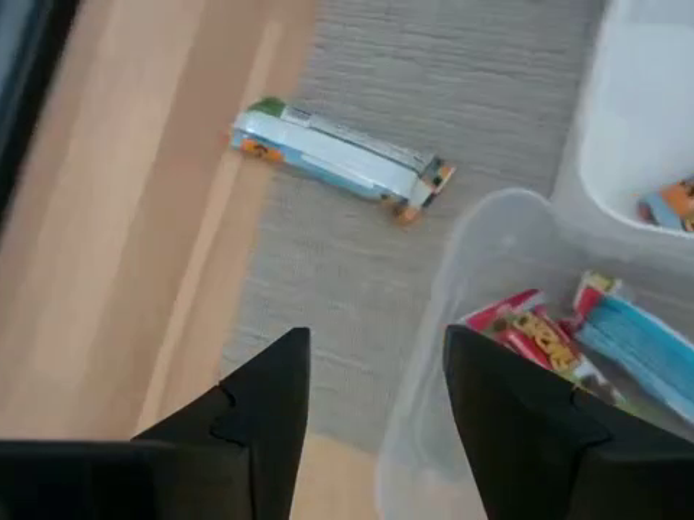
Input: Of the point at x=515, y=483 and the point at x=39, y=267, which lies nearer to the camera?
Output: Looks like the point at x=515, y=483.
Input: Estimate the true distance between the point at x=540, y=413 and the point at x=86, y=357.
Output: 11.9 inches
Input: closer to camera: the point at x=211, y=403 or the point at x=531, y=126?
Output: It's the point at x=211, y=403.
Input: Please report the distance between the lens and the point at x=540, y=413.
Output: The depth is 2.6 inches.
